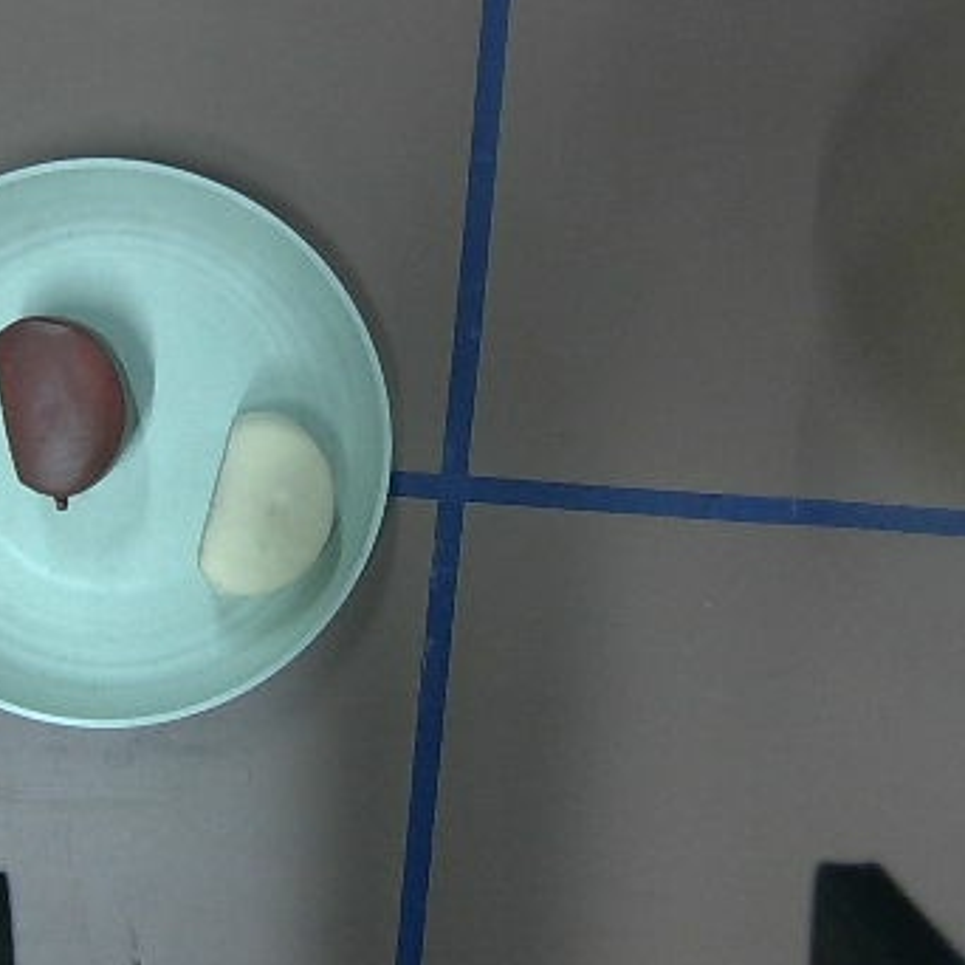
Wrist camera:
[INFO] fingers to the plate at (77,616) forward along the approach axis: 322 millimetres
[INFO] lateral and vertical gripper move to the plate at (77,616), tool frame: left by 96 millimetres; down by 46 millimetres
